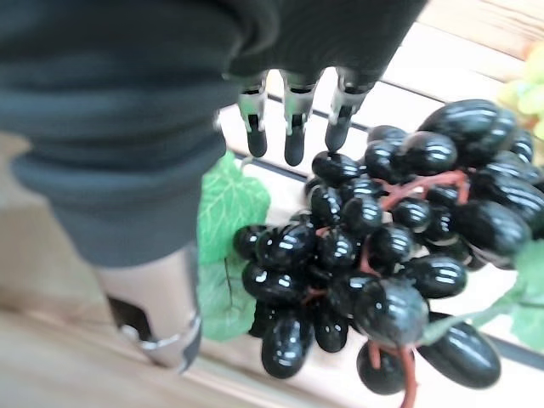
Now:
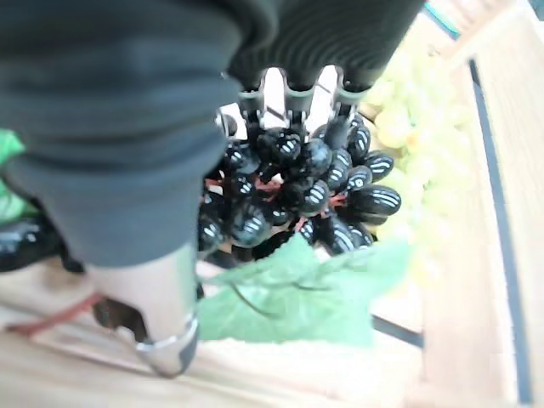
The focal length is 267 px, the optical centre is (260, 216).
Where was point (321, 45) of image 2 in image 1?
on the gripper
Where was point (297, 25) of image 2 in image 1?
on the gripper
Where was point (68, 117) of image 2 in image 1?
on the gripper
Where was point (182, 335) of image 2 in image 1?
on the gripper
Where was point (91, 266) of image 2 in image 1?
on the gripper
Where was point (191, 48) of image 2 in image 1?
on the gripper
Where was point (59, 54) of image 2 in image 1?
on the gripper
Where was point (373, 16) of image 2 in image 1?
on the gripper
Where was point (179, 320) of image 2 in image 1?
on the gripper
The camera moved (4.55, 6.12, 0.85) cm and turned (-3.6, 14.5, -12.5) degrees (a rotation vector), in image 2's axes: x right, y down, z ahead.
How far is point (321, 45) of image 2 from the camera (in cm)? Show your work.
Match in image 1: it moves with the camera, so can't triangulate
Depth ≈ 7.8 cm
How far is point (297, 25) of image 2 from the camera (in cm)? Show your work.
Match in image 1: it moves with the camera, so can't triangulate
Depth ≈ 7.0 cm
